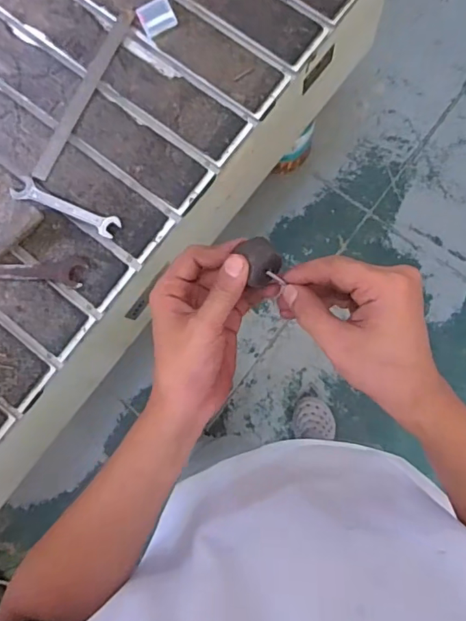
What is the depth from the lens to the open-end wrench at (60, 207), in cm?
80.3
